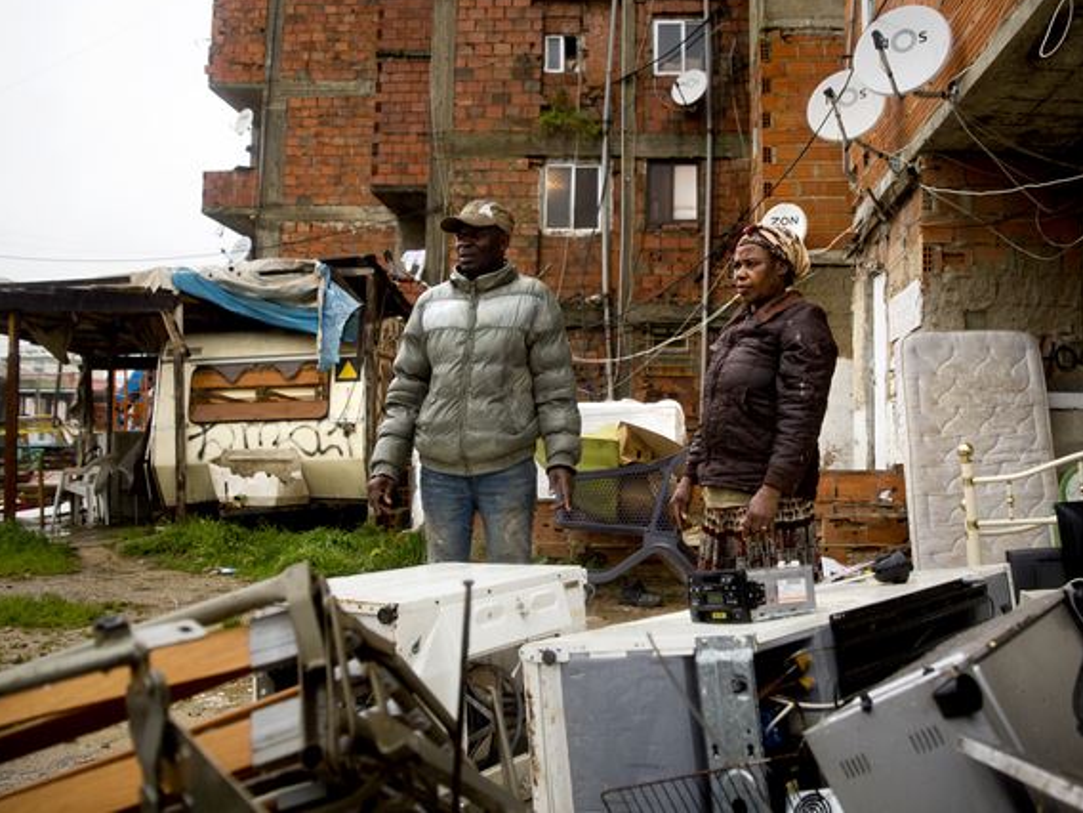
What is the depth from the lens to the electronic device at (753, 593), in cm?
214.1
